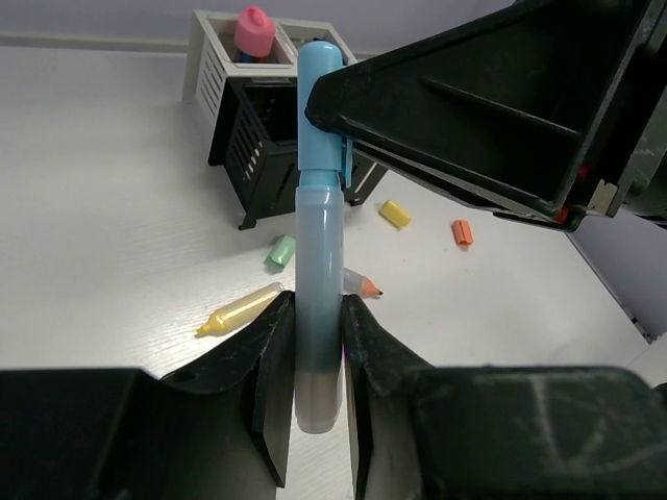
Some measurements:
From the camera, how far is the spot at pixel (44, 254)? 37.5 centimetres
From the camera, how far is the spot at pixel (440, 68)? 11.5 centimetres
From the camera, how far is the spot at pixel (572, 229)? 13.2 centimetres
